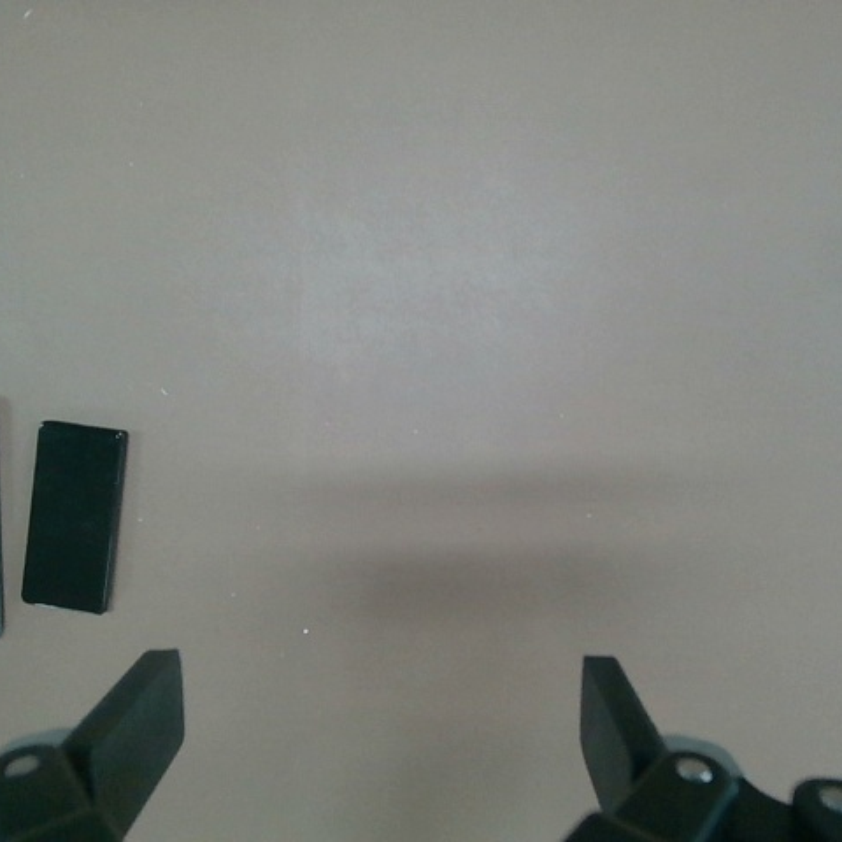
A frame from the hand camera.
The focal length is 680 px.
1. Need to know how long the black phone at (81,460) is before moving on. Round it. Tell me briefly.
The estimate for the length of the black phone at (81,460) is 16 cm.
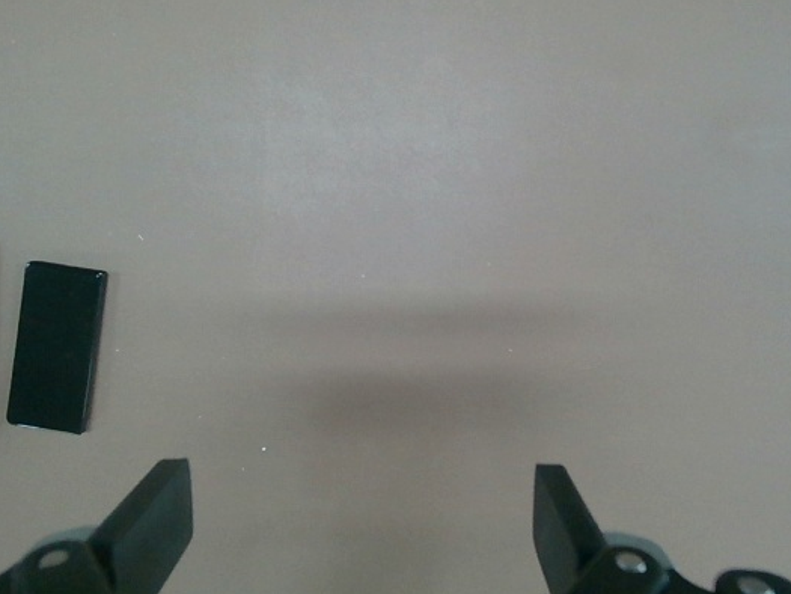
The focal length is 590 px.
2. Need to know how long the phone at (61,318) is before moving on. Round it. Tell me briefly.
The estimate for the length of the phone at (61,318) is 16 cm.
